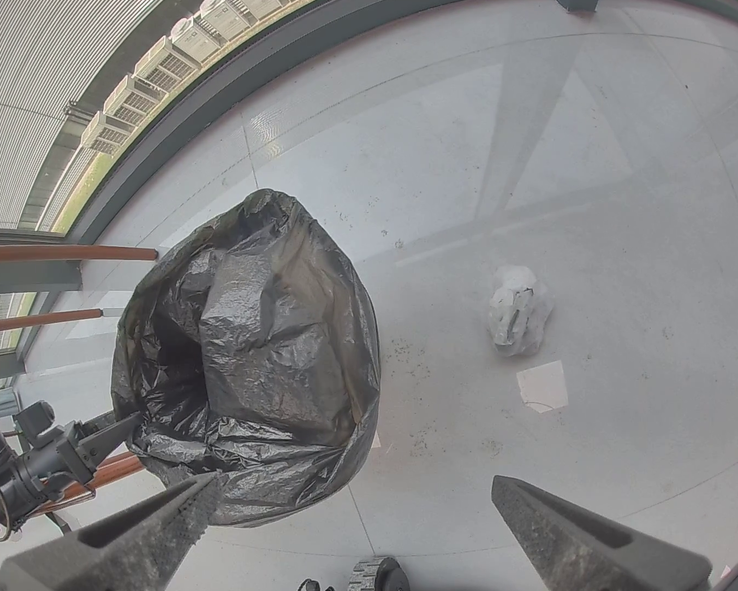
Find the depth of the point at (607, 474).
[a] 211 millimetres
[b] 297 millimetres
b
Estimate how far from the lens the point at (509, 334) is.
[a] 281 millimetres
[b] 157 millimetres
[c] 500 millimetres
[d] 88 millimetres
a
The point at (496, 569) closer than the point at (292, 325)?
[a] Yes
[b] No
b
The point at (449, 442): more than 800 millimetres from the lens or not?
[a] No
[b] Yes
a
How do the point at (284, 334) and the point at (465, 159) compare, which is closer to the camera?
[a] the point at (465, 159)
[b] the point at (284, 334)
b
